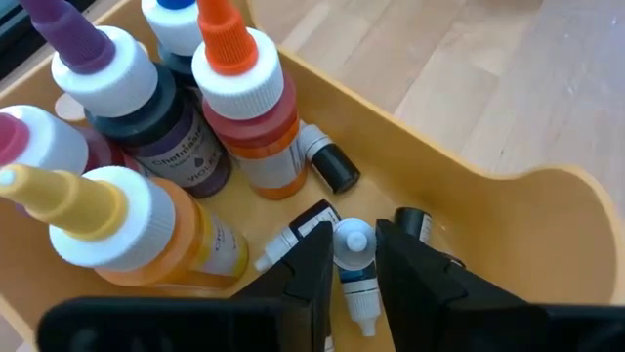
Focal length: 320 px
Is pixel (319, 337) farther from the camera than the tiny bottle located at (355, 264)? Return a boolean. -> false
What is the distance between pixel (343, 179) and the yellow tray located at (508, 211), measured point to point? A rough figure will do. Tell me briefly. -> Close to 8 centimetres.
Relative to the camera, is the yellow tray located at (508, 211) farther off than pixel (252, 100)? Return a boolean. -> true
